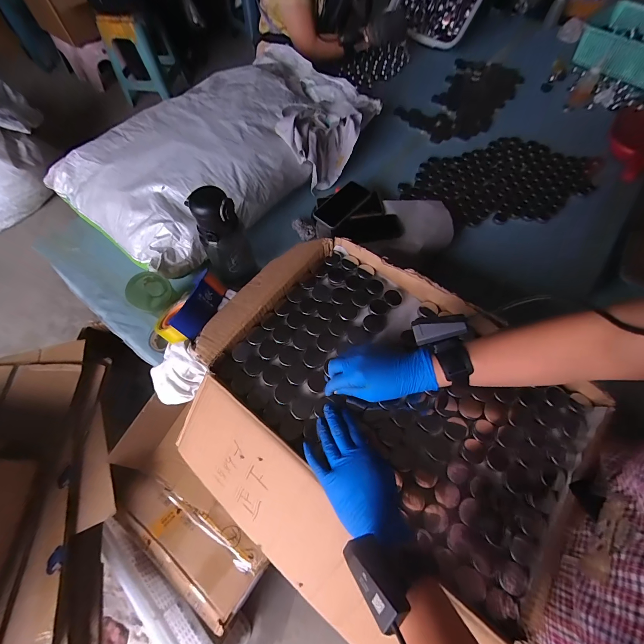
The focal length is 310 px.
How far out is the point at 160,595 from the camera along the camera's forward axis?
0.786 meters

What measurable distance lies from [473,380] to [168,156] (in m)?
0.828

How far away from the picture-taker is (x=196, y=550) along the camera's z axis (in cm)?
78.5

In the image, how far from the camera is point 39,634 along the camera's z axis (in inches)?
24.08

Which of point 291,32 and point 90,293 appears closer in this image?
point 90,293

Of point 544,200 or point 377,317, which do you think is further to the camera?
point 544,200

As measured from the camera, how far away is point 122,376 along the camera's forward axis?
89.3 cm

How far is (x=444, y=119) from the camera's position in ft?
3.466

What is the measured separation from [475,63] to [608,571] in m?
1.630

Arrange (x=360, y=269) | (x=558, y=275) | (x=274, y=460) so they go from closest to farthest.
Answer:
1. (x=274, y=460)
2. (x=360, y=269)
3. (x=558, y=275)

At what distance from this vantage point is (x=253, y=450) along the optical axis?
1.463ft

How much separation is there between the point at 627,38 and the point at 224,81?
1469mm

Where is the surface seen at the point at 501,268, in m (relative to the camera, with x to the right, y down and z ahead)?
(0.525, -0.155, 0.903)

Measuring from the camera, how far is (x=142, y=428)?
815 millimetres

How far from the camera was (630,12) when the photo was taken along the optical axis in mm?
1148

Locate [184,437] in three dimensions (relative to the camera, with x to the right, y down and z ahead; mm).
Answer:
(-229, 192, 513)

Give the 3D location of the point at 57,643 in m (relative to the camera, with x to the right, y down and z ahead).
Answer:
(-0.543, 0.661, 0.635)

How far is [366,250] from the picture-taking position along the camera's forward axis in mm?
581

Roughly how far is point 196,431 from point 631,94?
1730 millimetres

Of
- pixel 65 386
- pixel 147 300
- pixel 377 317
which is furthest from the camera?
pixel 65 386

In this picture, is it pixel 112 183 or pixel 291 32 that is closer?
pixel 112 183

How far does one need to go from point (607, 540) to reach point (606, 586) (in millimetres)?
38

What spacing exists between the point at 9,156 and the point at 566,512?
2.708 metres
